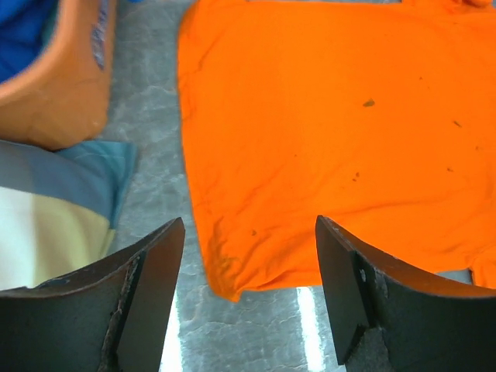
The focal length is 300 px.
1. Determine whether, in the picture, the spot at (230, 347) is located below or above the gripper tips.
Below.
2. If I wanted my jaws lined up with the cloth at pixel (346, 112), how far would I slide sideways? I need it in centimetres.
Right by 14 centimetres.
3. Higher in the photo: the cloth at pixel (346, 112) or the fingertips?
The cloth at pixel (346, 112).
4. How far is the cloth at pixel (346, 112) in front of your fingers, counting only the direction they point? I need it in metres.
0.29 metres.
